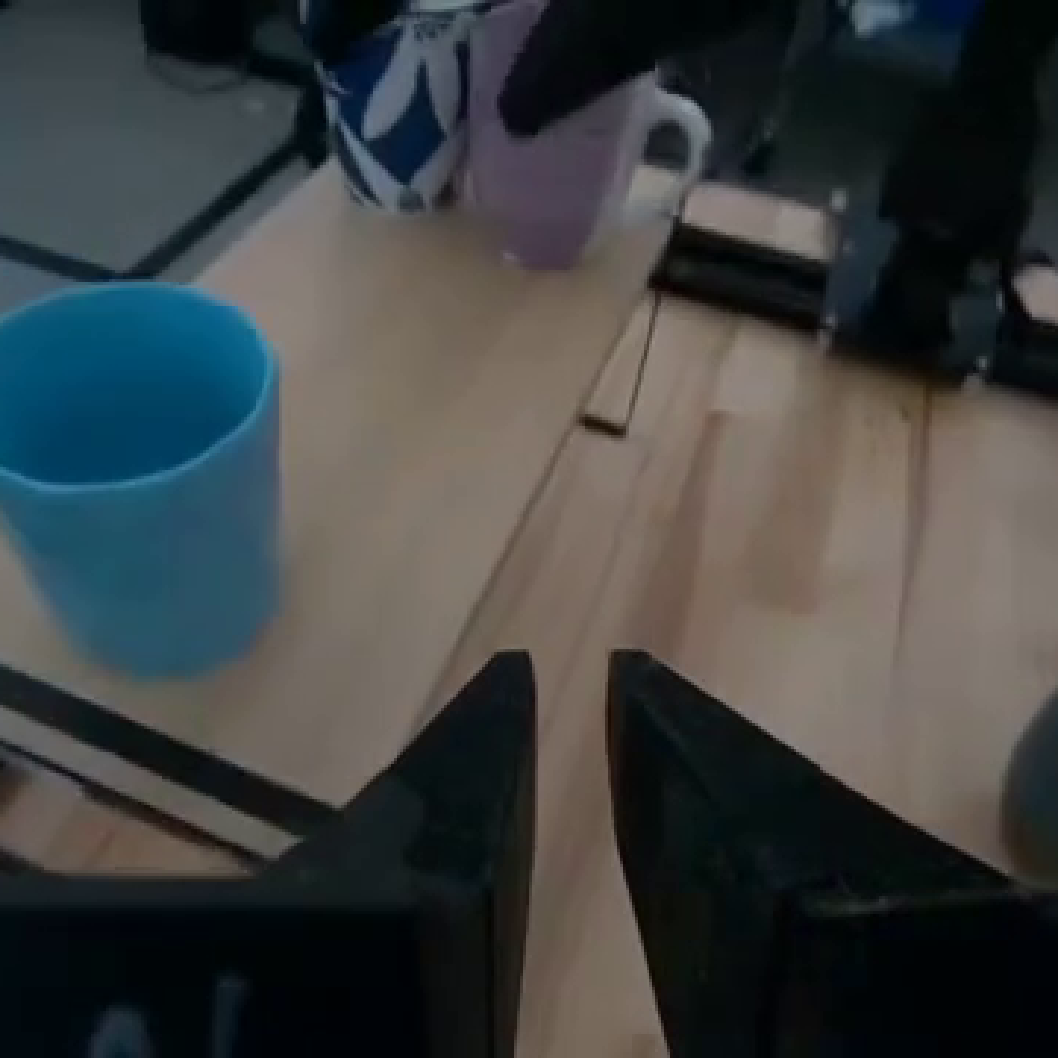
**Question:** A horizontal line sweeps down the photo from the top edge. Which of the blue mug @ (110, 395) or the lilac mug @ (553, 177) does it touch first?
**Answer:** the lilac mug

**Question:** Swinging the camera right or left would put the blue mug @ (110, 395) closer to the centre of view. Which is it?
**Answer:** left

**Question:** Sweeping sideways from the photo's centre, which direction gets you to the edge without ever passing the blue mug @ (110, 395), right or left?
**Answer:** right

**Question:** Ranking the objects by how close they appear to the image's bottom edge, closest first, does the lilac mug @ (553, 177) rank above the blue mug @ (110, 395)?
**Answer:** no

